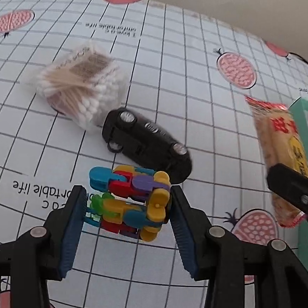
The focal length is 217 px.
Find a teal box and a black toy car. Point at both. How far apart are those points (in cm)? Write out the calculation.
Teal box: at (303, 105), depth ≈ 20.7 cm
Black toy car: at (147, 144), depth ≈ 15.2 cm
Offset in the image plane ≈ 21.8 cm
Depth offset = 20.7 - 15.2 = 5.5 cm
Total distance = √(offset in the image plane² + depth offset²) = √(21.8² + 5.5²) = 22.5 cm
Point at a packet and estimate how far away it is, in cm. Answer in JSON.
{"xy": [279, 147], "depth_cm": 11.8}
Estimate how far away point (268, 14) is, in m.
0.32
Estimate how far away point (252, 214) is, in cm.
16.1
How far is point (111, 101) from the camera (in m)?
0.17
